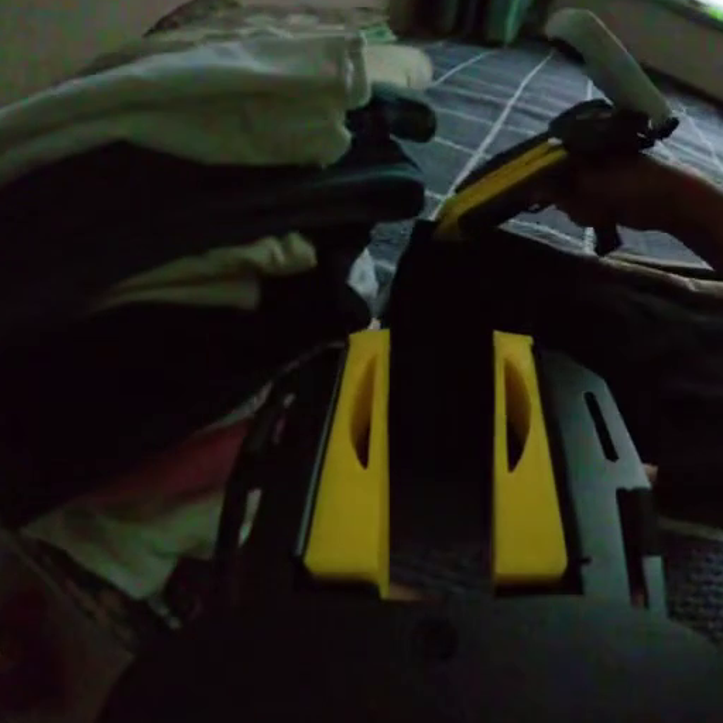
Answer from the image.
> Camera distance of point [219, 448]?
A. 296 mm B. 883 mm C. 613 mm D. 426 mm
A. 296 mm
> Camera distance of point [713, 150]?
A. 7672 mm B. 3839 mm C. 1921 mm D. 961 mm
D. 961 mm
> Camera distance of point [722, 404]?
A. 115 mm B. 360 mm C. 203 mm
B. 360 mm
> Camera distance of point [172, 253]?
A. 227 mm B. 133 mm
A. 227 mm
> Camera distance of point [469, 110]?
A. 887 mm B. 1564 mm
A. 887 mm
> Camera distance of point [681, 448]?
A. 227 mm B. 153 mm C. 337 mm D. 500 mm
C. 337 mm
